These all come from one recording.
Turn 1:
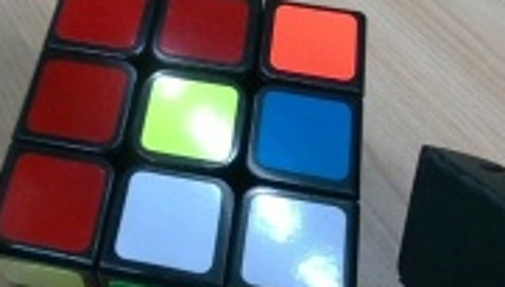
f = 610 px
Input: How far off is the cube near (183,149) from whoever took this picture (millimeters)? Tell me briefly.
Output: About 95 millimetres from the camera.
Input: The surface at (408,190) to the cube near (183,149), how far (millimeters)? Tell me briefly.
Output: About 85 millimetres.
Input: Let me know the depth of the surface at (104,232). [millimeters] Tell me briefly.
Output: Estimated at 87 millimetres.
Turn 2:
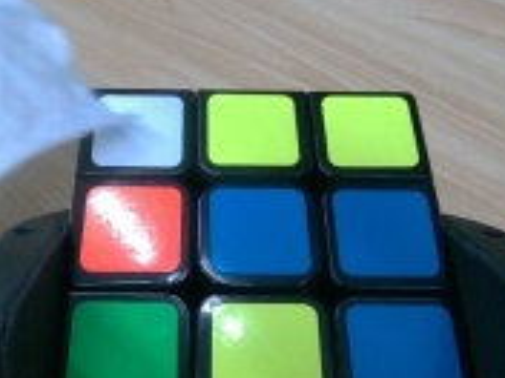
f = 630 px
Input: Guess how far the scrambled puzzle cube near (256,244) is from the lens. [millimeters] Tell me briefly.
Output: The depth is 81 millimetres.
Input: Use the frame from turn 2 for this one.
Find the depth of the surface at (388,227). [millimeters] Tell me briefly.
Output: Roughly 84 millimetres.
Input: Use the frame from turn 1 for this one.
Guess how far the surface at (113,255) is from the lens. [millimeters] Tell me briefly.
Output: It's 86 millimetres away.
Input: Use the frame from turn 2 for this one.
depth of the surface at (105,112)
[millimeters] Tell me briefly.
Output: About 90 millimetres from the camera.
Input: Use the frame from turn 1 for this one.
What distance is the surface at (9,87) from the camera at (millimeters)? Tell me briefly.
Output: Its depth is about 160 millimetres.
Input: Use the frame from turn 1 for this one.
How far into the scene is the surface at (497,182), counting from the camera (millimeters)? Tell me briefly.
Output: It's 91 millimetres away.
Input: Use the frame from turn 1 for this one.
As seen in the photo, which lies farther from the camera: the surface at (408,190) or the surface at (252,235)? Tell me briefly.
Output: The surface at (408,190) is further.
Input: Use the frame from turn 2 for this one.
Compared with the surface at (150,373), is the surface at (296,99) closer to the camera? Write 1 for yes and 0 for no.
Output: 0
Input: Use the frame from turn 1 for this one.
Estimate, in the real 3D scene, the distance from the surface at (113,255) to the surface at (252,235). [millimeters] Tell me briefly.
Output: About 21 millimetres.
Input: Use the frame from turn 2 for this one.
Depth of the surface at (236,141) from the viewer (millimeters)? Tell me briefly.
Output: It's about 89 millimetres away.
